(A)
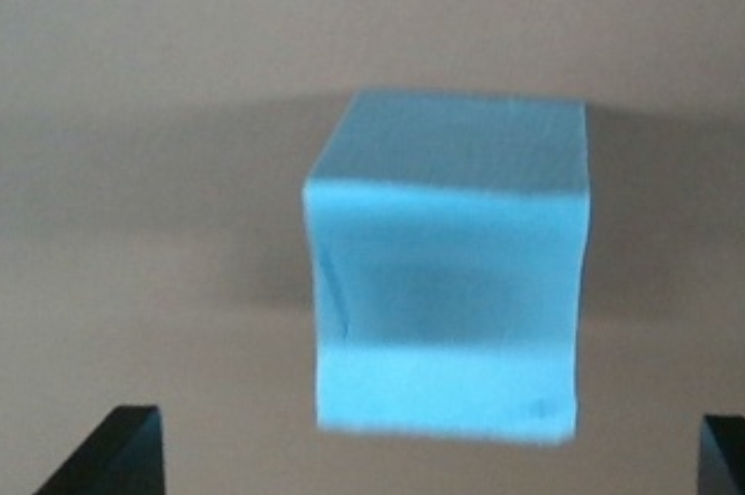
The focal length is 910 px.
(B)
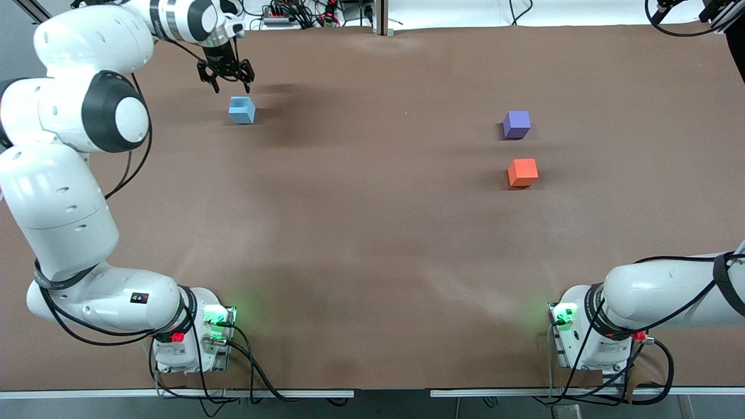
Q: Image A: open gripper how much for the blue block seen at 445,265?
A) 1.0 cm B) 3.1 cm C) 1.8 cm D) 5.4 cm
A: D)
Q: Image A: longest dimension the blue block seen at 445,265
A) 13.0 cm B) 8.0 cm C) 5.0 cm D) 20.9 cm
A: B)
